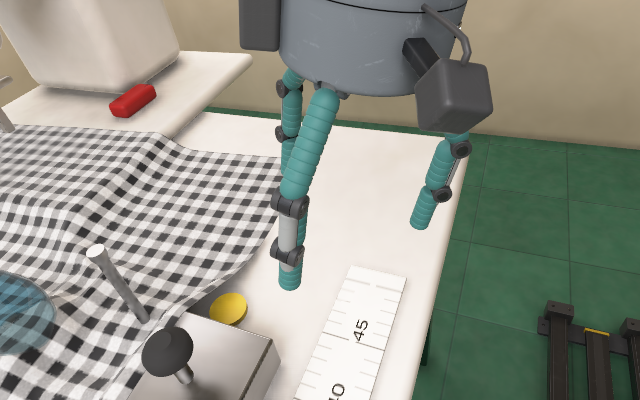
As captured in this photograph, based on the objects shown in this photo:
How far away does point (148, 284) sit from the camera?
610 millimetres

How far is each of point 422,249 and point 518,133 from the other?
162.1cm

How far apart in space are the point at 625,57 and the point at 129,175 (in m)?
1.80

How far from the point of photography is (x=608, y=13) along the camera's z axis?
1533 millimetres

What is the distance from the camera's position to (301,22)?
0.21 m

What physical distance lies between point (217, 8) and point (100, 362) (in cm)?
200.5

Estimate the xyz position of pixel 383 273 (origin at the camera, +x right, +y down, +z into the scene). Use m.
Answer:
(0.087, 0.100, 0.572)

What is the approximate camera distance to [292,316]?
0.55 meters

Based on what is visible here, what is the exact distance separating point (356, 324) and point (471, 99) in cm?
40.1

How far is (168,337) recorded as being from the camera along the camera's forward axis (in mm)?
399

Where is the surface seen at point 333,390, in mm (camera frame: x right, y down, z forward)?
(15, 210, 463)

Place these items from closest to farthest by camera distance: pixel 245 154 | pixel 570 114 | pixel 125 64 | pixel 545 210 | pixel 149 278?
pixel 149 278, pixel 245 154, pixel 125 64, pixel 545 210, pixel 570 114

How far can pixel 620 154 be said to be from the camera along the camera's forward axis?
1.80 metres

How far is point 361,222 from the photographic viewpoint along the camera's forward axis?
0.66 m

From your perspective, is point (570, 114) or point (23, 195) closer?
point (23, 195)

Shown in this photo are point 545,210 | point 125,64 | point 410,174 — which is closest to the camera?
point 410,174

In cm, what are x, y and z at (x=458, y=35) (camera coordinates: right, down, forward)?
(5.6, -6.6, 17.0)

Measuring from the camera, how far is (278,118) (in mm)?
2397

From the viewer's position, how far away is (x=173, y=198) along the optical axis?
0.76 metres

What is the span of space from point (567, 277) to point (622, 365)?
0.30m

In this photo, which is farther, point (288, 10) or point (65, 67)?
point (65, 67)

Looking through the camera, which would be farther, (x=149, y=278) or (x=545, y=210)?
(x=545, y=210)

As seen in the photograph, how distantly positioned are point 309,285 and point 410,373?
175mm
